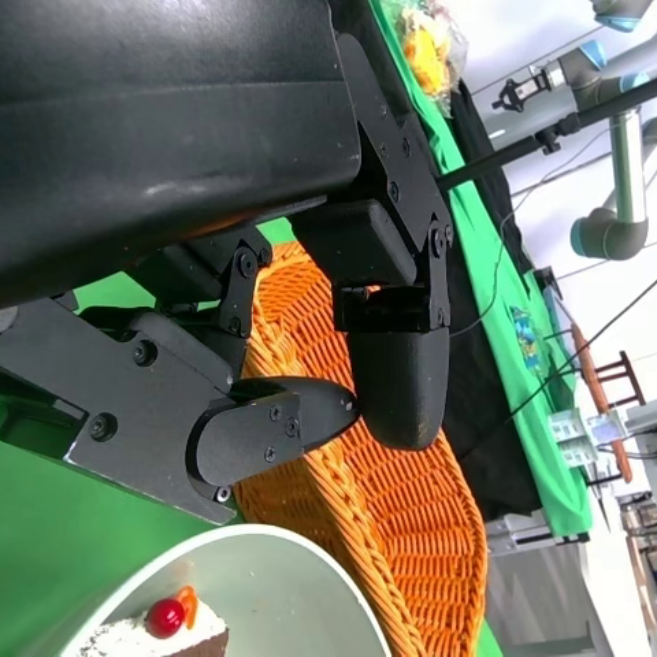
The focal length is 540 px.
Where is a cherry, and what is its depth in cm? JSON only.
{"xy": [166, 615], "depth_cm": 23.8}
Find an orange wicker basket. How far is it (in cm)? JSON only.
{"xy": [394, 513], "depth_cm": 46.4}
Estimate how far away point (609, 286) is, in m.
1.921
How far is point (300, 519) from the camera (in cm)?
31.2
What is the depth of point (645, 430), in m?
1.503
